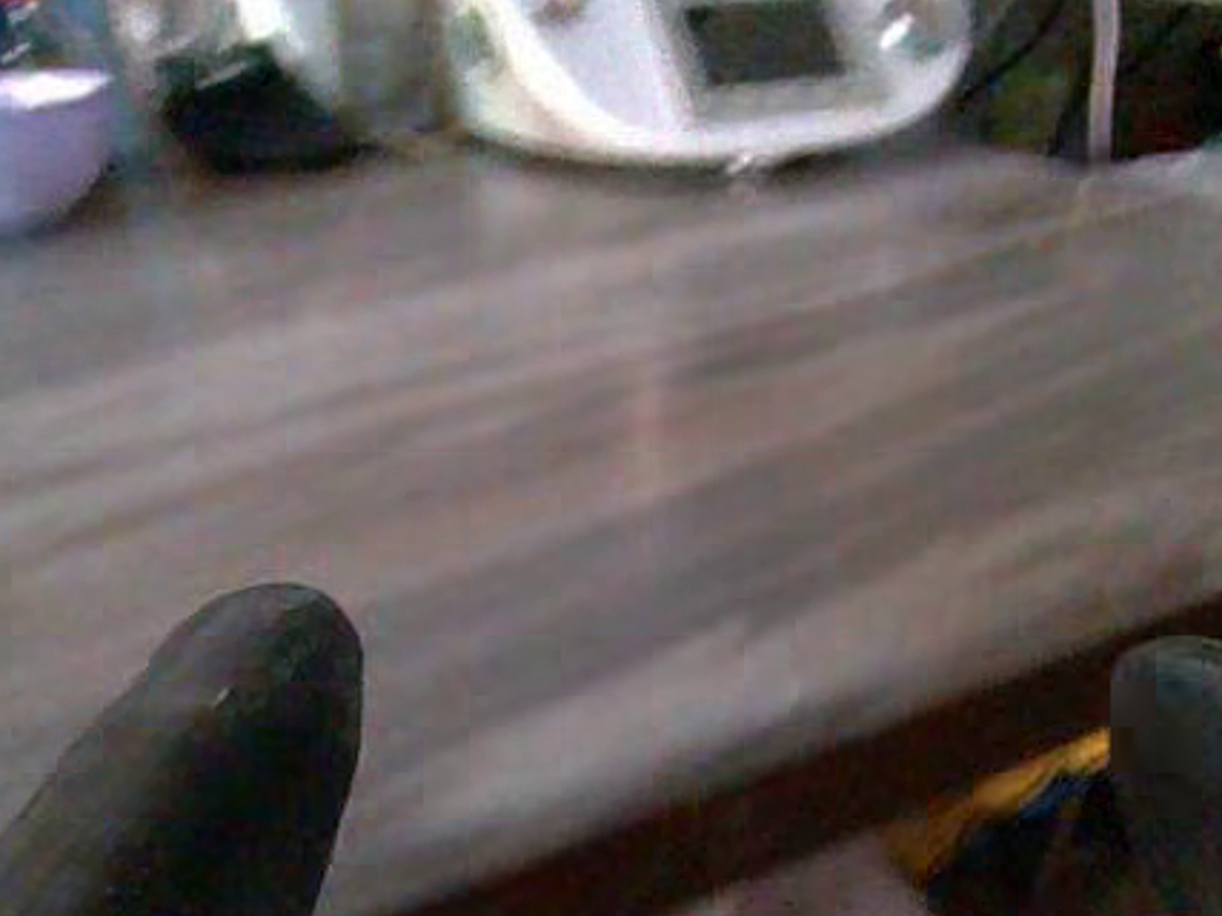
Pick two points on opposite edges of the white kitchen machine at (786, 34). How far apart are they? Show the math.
Physical span ≈ 30.2 cm
Opposite edges: (445, 34), (971, 34)
Apparent span = 971 − 445 = 526 px
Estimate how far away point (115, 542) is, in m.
0.293
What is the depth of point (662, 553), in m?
0.284
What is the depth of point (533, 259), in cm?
54.5
